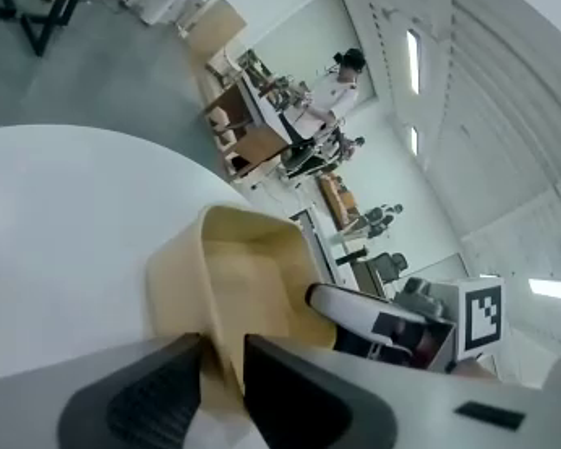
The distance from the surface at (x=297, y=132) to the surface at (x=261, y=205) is 102cm.
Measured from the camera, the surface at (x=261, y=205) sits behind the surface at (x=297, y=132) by 75cm.
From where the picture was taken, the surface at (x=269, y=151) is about 201cm away.
